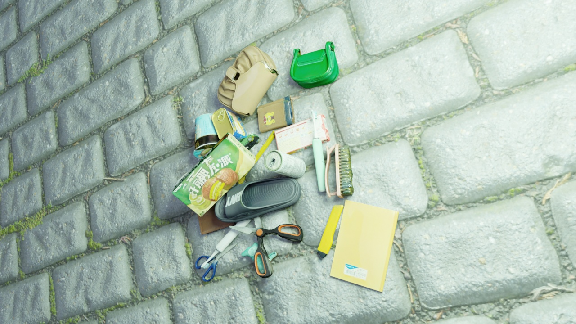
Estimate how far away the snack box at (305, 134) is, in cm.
118.2
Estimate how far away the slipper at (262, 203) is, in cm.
117.6
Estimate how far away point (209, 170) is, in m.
1.170
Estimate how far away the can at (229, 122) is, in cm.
126.8
